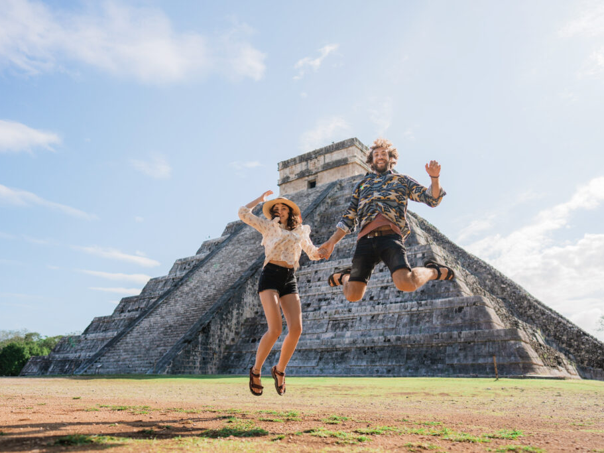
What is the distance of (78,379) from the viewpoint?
443 inches

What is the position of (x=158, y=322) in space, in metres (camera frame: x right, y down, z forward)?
(-5.31, 3.52, 16.24)

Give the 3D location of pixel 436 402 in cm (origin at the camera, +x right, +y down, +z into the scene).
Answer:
(164, 215, 549)

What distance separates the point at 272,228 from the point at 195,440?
6.17 ft

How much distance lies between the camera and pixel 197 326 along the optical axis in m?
13.9

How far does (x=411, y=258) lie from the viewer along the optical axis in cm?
1316

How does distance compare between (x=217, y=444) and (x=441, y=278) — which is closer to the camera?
(x=217, y=444)

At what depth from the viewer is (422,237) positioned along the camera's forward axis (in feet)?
47.7

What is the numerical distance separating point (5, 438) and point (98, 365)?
1377 centimetres

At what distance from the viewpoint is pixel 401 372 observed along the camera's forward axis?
1041 centimetres

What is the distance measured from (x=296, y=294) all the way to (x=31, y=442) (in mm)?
2138

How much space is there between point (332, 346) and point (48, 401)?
804 cm

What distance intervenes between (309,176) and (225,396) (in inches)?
829

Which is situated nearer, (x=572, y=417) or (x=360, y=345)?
(x=572, y=417)

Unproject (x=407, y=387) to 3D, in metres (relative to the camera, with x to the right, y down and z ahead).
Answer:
(1.75, 2.67, 7.45)

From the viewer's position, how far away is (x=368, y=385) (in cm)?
789

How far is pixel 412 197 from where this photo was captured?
4.00 m

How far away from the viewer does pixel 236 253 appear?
19491 mm

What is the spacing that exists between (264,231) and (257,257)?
552 inches

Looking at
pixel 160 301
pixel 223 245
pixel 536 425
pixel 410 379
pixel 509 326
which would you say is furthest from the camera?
pixel 223 245

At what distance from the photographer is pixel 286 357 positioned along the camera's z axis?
3874 millimetres

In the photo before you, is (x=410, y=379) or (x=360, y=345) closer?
(x=410, y=379)

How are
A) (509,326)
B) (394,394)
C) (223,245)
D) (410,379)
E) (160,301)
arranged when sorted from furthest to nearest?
(223,245)
(160,301)
(509,326)
(410,379)
(394,394)
